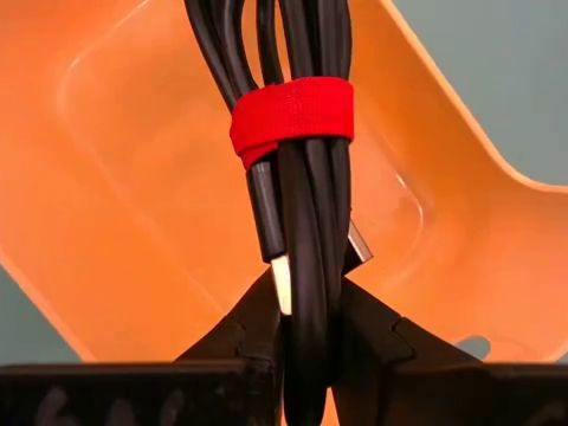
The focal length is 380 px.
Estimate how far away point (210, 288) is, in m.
0.181
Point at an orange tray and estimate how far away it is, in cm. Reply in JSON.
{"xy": [58, 114], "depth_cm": 17.1}
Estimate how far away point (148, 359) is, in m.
0.130
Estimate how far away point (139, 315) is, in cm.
14.1
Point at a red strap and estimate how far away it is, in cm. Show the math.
Pixel: (301, 108)
Endpoints: (230, 135), (352, 101)
Size in pixels = √((352 - 230)² + (135 - 101)²) = 127 px
True size ≈ 2.8 cm
Distance from the camera = focal length × true size / size in pixels = 380 × 2.8 / 127 = 8.4 cm
